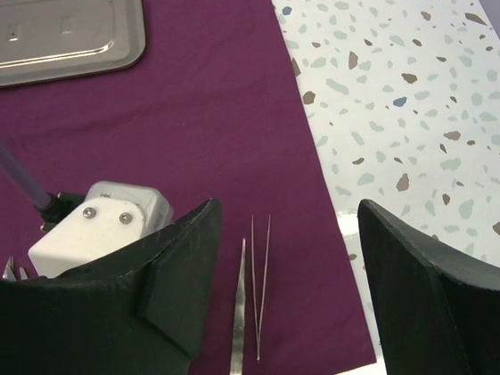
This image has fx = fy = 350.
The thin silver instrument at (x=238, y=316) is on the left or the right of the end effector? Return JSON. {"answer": "left"}
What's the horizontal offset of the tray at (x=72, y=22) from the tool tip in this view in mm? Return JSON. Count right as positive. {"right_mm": -268}
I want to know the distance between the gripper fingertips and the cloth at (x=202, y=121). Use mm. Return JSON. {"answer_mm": 267}
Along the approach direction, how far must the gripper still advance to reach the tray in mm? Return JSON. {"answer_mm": 325}
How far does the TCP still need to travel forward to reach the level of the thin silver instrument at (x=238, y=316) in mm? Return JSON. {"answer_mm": 17}
